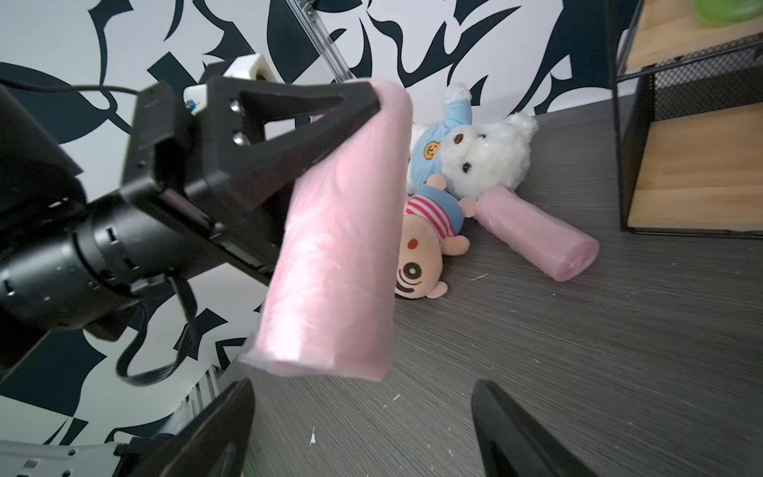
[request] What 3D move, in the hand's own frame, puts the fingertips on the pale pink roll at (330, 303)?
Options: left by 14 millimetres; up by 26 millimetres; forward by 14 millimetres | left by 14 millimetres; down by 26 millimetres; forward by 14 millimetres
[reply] left by 14 millimetres; up by 26 millimetres; forward by 14 millimetres
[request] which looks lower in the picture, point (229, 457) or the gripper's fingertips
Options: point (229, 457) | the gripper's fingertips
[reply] point (229, 457)
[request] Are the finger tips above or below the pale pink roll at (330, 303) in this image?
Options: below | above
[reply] below
